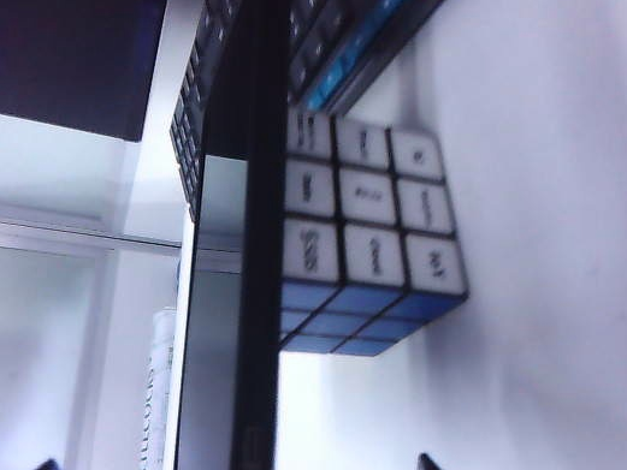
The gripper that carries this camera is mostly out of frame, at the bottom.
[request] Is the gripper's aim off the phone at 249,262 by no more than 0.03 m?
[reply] yep
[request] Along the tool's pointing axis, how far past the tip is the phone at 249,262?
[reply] 0.032 m
